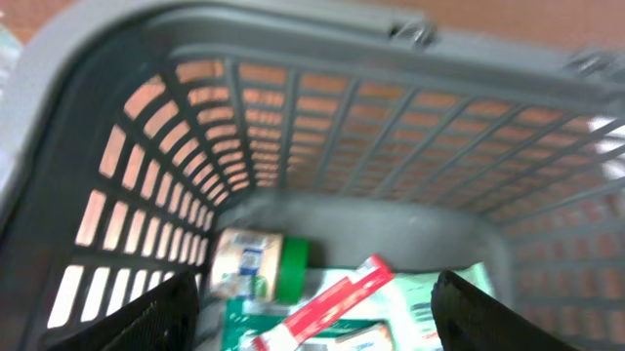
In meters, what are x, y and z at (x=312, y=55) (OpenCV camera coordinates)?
(-0.001, -0.065, 0.171)

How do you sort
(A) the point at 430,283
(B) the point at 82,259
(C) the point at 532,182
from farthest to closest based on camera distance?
(A) the point at 430,283 → (C) the point at 532,182 → (B) the point at 82,259

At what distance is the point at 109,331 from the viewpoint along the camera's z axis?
0.060 m

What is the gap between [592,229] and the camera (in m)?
0.294

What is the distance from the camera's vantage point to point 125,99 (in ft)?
0.535

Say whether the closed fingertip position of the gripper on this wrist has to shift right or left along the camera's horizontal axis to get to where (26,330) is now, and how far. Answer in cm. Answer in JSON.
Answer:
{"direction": "left", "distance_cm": 11.0}

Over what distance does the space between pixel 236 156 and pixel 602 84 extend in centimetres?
25.9

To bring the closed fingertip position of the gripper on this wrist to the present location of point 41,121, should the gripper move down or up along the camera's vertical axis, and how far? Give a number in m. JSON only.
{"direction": "up", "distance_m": 0.055}

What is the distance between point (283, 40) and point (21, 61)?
110mm

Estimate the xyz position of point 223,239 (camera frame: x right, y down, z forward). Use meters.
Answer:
(-0.085, 0.059, 0.293)

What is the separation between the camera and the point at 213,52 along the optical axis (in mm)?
173

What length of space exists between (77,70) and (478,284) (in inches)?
15.87

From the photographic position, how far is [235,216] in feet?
1.188

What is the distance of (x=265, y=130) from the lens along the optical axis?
24.6 cm

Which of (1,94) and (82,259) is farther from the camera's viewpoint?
(82,259)

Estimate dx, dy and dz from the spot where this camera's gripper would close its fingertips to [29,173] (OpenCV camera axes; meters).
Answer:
(-0.108, -0.035, 0.025)

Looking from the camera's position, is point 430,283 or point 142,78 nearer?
point 142,78

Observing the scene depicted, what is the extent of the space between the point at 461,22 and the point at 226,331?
40.6 cm

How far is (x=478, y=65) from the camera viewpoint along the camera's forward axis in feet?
0.556

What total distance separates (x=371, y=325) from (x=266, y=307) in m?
0.112

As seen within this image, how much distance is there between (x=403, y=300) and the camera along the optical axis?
1.083ft

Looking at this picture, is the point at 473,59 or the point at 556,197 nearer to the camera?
the point at 473,59

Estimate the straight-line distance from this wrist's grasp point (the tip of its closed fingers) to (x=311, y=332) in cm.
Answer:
24.9

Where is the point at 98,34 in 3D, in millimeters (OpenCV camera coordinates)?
(-94, -61, 136)

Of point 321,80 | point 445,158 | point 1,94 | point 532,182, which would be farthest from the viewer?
point 532,182

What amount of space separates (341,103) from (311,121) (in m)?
0.030

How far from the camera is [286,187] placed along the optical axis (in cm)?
36.1
